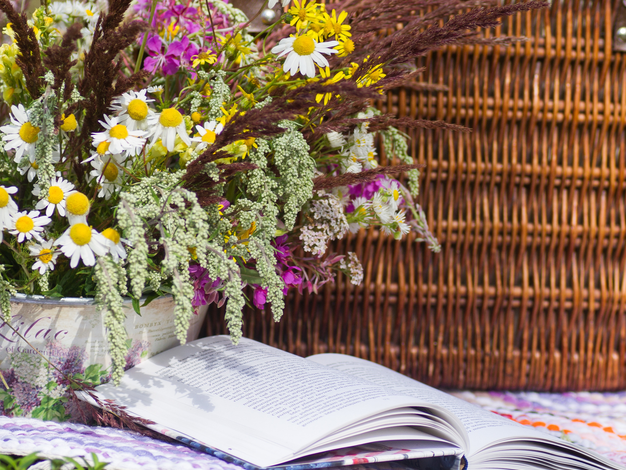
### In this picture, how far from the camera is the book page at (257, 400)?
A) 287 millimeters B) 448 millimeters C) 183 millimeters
B

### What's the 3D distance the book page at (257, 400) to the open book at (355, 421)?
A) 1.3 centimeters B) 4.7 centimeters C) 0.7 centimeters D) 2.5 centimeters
B

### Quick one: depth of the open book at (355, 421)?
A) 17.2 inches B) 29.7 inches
A

